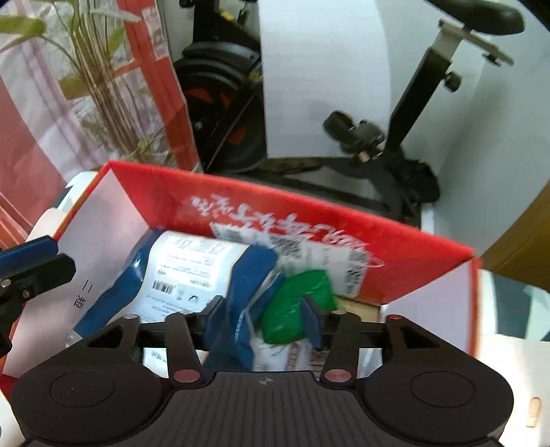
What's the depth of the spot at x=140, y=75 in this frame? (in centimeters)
~44.3cm
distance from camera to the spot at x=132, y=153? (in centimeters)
~52.4cm
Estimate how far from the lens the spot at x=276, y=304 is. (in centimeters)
~19.8cm
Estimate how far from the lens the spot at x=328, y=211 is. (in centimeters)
~15.3cm
